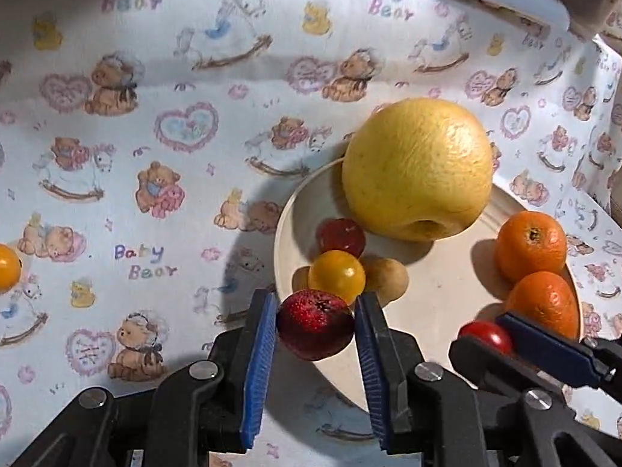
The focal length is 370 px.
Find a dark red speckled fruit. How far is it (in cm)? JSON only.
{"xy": [314, 324], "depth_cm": 11.5}
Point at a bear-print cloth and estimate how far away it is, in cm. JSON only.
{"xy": [168, 56], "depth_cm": 15.9}
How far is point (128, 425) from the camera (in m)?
0.064
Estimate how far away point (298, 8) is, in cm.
16.4
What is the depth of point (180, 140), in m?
0.201
